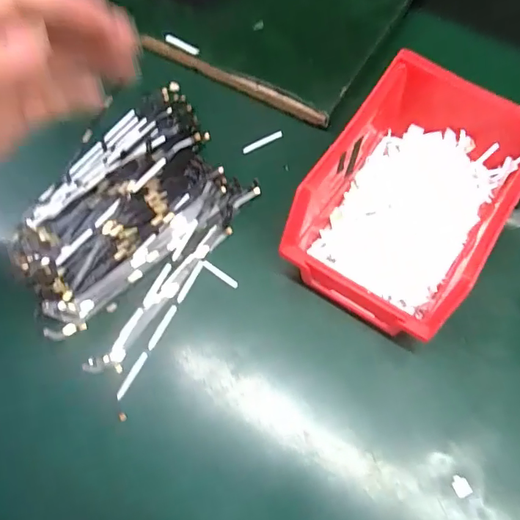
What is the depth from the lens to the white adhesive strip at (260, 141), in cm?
34.7
